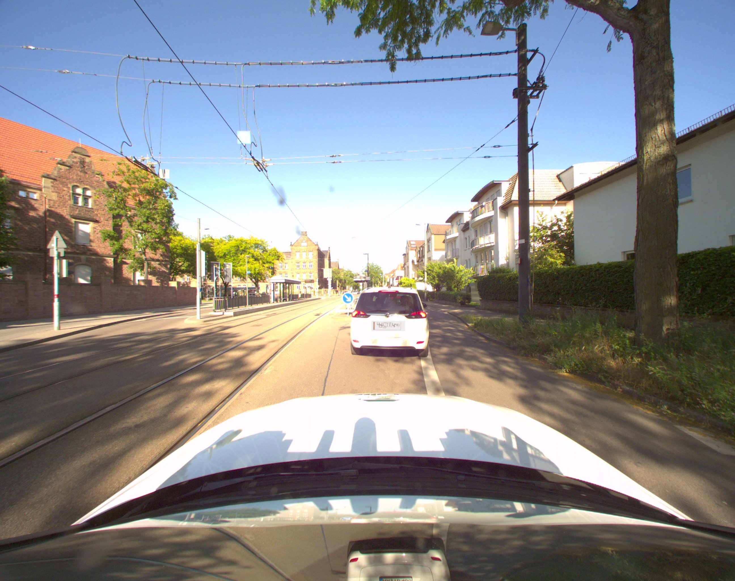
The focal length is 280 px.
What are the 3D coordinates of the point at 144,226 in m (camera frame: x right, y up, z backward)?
(-24.98, 6.74, -30.15)

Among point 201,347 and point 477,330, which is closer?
point 201,347

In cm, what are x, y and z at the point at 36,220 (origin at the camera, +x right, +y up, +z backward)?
(-3440, 686, -2813)

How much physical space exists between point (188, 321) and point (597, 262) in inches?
709

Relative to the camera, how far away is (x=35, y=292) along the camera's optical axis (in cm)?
1552

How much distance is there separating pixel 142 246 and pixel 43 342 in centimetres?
2557

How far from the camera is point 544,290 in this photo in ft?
40.1

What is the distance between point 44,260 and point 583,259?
48.1 m

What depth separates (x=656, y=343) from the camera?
4530 millimetres

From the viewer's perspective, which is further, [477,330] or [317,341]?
[477,330]

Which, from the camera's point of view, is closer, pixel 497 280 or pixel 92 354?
pixel 92 354

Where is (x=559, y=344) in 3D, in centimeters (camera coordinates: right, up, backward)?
(384, -113, -567)

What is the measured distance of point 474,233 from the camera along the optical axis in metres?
30.2

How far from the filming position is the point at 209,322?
14510 mm

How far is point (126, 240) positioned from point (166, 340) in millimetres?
35547

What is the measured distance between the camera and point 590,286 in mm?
9756

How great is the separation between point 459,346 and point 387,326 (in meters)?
2.71

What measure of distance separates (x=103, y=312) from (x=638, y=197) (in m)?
28.9

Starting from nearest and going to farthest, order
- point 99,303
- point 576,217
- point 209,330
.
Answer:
point 209,330 < point 576,217 < point 99,303

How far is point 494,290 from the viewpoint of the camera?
54.9 feet

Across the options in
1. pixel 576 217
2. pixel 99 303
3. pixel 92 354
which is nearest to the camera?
pixel 92 354

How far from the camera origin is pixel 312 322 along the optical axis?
13.7 meters

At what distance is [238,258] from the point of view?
5425 centimetres
